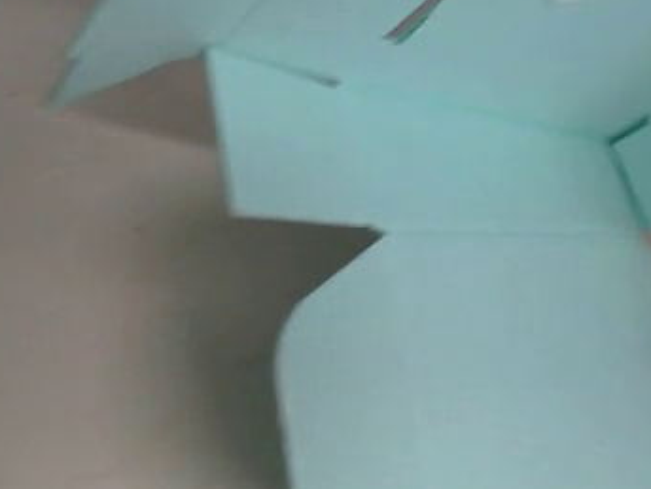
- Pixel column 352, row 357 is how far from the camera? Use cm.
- 17.0 cm
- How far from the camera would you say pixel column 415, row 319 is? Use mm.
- 187 mm
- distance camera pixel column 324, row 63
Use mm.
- 173 mm
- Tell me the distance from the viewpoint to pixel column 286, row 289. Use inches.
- 8.4 in
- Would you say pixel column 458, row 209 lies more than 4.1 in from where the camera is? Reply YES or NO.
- YES
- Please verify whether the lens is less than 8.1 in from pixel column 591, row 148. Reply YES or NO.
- NO
